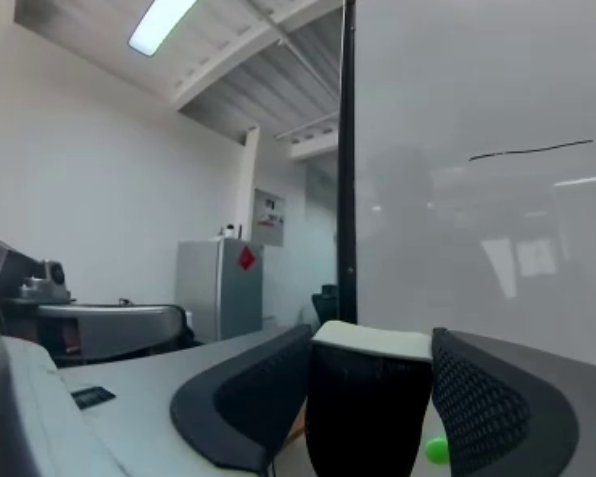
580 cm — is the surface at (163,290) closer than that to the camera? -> Yes.
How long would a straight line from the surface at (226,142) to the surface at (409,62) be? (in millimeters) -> Around 3217 mm.
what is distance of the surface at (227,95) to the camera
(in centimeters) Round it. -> Around 263 cm.
